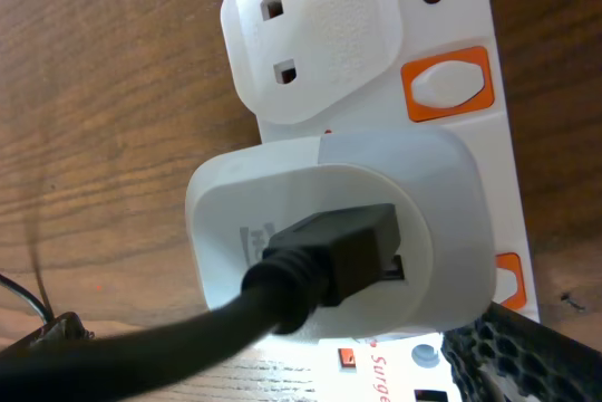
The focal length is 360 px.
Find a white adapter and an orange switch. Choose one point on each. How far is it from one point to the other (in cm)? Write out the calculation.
White adapter: pixel (275, 182), depth ≈ 7.7 cm
Orange switch: pixel (456, 60), depth ≈ 9.0 cm
Offset across the image ≈ 5.6 cm
Depth offset = 9.0 − 7.7 = 1.3 cm
Straight-line distance = √(offset across the image² + depth offset²) = √(5.6² + 1.3²) = 5.7 cm
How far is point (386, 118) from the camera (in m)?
0.10
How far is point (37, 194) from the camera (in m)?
0.20
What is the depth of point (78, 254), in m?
0.19
